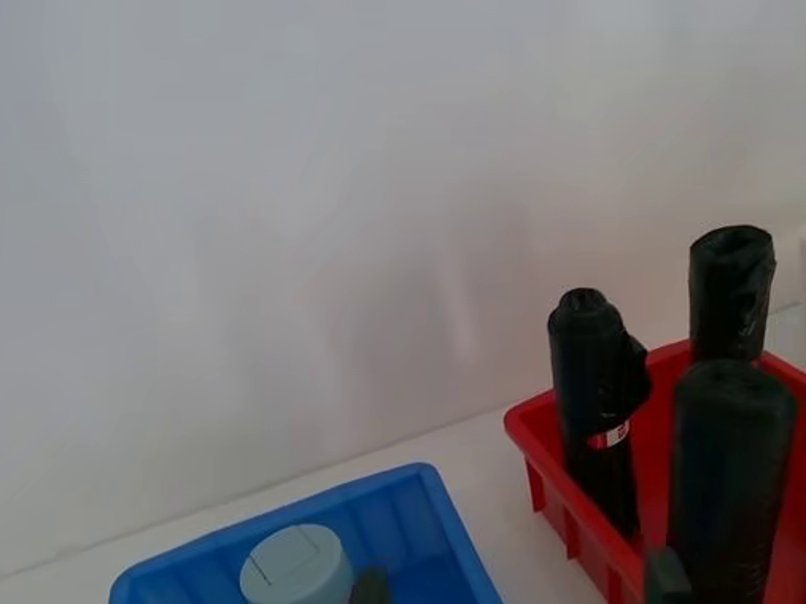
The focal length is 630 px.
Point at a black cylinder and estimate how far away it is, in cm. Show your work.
Location: (733, 409)
Edge pixels: (672, 485), (783, 491)
Size in the image = sqrt((783 - 672)**2 + (491 - 485)**2) = 111 px
Physical size ~ 4.1 cm
Depth = focal length * physical size / size in the image = 630 * 4.1 / 111 = 23.3 cm
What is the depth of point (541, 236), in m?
0.46
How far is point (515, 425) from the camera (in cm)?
38.5
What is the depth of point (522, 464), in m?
0.46
